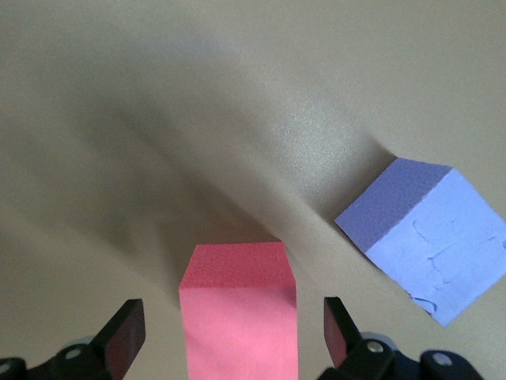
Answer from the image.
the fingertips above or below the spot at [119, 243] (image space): below
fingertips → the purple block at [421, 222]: 4 in
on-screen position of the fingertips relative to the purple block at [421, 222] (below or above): below
